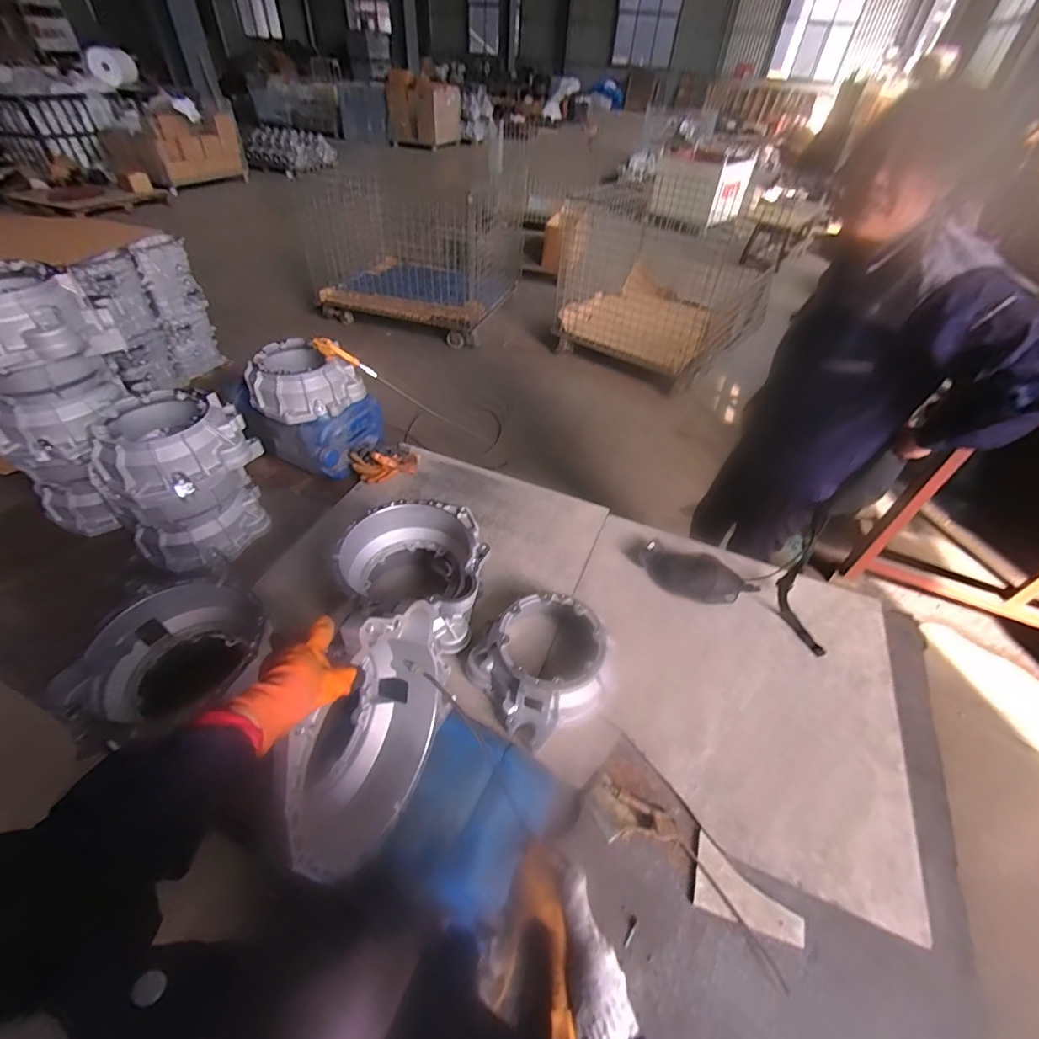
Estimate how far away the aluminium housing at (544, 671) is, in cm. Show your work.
Opposite edges: (491, 705), (602, 622)
True size ≈ 32.4 cm
Size in pixels = √((602 − 491)² + (705 − 622)²) = 139 px
Focal length ≈ 470 px
Distance = focal length × true size ÷ size in pixels = 470 × 32.4 ÷ 139 = 109.6 cm
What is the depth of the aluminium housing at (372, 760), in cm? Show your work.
Opposite edges: (441, 622), (287, 854)
True size ≈ 39.9 cm
Size in pixels = √((441 − 287)² + (854 − 622)²) = 278 px
Distance = focal length × true size ÷ size in pixels = 470 × 39.9 ÷ 278 = 67.5 cm
